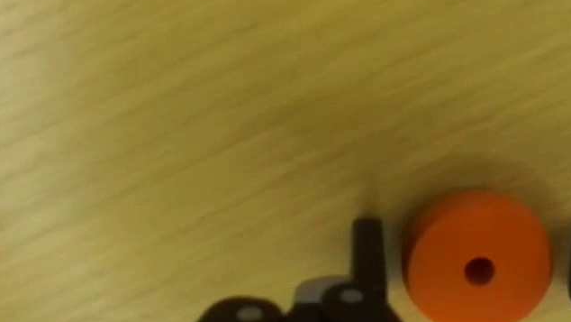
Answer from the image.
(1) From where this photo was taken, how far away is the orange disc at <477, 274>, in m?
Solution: About 0.157 m
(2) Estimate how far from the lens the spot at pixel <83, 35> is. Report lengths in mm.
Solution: About 157 mm
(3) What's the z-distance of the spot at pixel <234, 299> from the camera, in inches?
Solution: About 4.7 in
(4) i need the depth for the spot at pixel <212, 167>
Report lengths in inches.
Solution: About 6.5 in
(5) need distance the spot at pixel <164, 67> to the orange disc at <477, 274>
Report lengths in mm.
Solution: About 90 mm
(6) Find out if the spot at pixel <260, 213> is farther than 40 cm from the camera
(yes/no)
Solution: No
